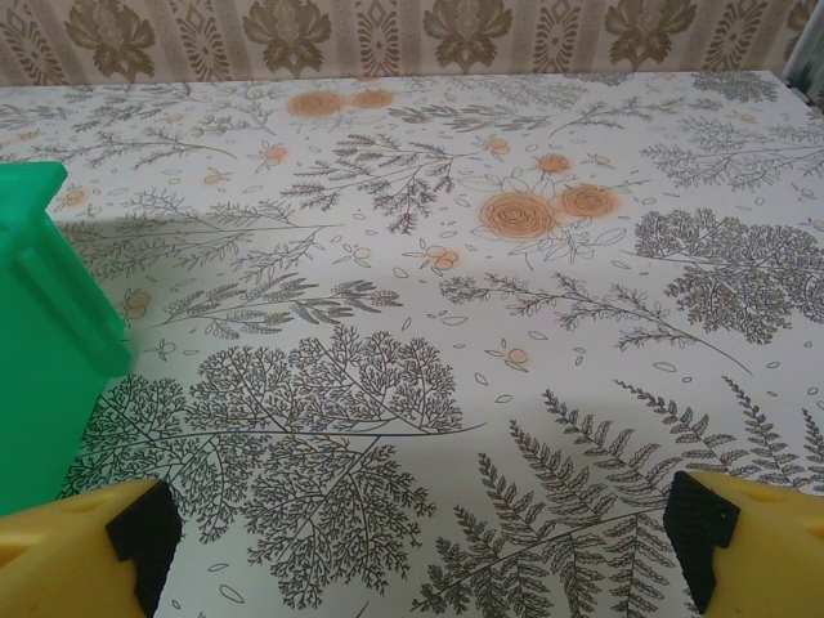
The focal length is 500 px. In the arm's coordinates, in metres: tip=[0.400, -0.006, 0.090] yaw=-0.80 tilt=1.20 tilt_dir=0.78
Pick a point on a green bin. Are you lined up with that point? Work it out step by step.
Green bin: at (39, 334)
Going straight down, the gripper lands at: (427, 604)
Offset right in the picture ≈ -0.124 m
Offset up in the picture ≈ 0.069 m
Picture right, in the arm's axes = (cos(yaw), sin(yaw)) = (cos(-0.80), sin(-0.80)) = (0.697, -0.717)
Picture up, in the arm's axes = (-sin(yaw), cos(yaw)) = (0.717, 0.697)
Move = offset right × picture right + offset up × picture up = -0.124 × (0.697, -0.717) + 0.069 × (0.717, 0.697) = (-0.037, 0.137) m
Target = tip + move = (0.400, -0.006) + (-0.037, 0.137) = (0.363, 0.131) m
Distance to move = √((-0.037)² + 0.137²) = 0.142 m
Lined up (within 0.02 m)? 0.142 ≥ 0.02, so no
